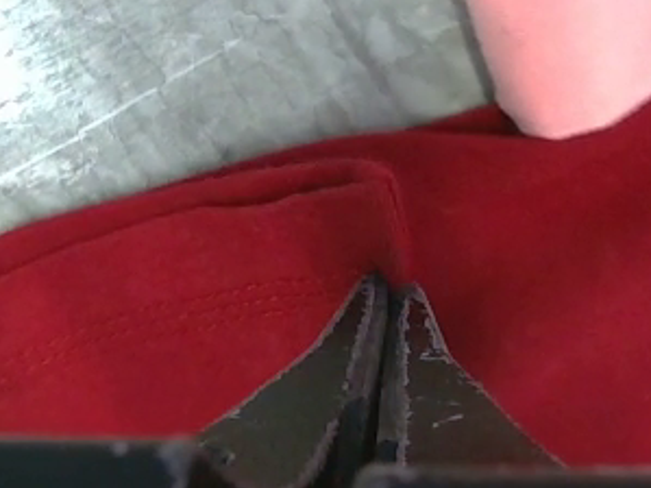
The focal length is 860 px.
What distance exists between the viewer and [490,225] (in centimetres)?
18.0

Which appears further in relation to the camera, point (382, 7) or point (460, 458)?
point (382, 7)

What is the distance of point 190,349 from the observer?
7.28 inches

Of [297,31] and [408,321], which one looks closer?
[408,321]

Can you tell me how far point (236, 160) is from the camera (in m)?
0.18

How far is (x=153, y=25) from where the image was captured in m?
0.17

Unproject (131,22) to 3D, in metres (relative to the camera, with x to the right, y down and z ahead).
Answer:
(-0.037, -0.043, 0.169)

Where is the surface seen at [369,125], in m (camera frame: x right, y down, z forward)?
(0.009, -0.025, 0.178)

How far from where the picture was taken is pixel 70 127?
0.17 meters

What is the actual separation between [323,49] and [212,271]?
51 millimetres

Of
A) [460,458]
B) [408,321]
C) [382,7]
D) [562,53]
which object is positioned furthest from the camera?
[382,7]

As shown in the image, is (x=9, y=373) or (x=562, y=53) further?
(x=9, y=373)

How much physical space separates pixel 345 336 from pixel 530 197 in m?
0.08

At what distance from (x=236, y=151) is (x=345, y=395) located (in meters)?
0.09

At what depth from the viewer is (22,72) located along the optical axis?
17.1cm

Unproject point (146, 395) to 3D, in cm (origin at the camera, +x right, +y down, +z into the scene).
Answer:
(-3.7, 3.2, 18.8)

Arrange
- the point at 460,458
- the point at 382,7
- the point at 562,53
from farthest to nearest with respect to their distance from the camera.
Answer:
the point at 382,7 → the point at 562,53 → the point at 460,458

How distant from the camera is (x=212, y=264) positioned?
17.9 centimetres

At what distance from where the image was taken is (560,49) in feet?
0.48

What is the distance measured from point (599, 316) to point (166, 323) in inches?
3.68

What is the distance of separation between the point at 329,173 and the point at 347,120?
1.2 centimetres

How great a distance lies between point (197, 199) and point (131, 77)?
0.03 m

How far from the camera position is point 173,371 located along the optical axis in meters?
0.19
